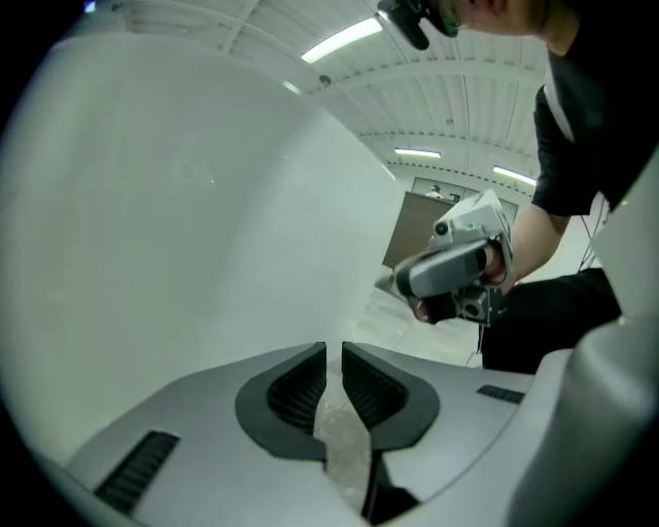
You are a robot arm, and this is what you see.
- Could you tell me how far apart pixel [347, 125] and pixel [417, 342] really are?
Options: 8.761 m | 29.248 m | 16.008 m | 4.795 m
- 4.795 m
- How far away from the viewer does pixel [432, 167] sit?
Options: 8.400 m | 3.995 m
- 3.995 m
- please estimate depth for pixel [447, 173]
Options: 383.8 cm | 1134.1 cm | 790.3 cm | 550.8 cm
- 383.8 cm
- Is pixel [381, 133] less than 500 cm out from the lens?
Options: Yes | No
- Yes
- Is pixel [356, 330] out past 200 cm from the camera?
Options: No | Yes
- No
